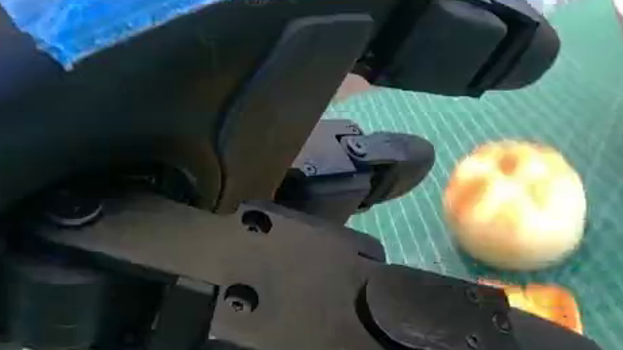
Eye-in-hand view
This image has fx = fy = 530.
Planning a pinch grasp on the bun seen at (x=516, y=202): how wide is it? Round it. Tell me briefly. To grasp the bun seen at (x=516, y=202), the gripper must open about 8 centimetres.
